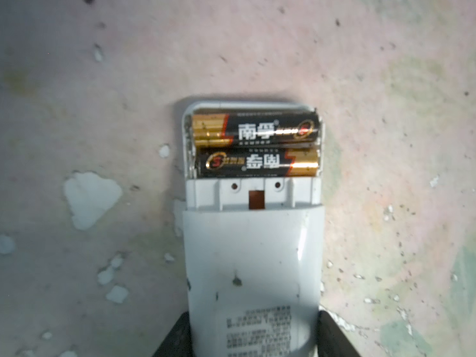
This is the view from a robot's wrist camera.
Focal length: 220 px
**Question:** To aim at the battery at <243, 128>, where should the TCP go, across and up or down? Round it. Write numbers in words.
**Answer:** left: zero inches; up: three inches

